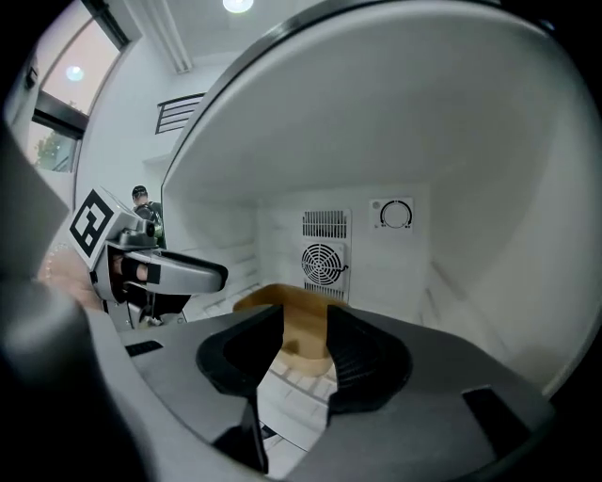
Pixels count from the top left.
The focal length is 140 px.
Operator: Which of the dial at pixel (x=397, y=215) and point (x=307, y=205) is the camera farther from? Answer in JSON.
Robot: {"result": "point (x=307, y=205)"}
Operator: I want to know how far point (x=378, y=291) is from the camera. Give it in m. Answer in JSON.
Robot: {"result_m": 0.211}
Operator: distance camera point (x=301, y=270)
Give it in m. Answer in JSON.
Robot: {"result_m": 0.295}
Operator: Compute the depth of point (x=324, y=137) in camera coordinates. Give it in m. Answer in JSON.
Robot: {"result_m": 0.083}
Operator: Work out how far point (x=409, y=217) is from the camera's viewpoint. Give it in m. Answer in JSON.
Robot: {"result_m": 0.174}
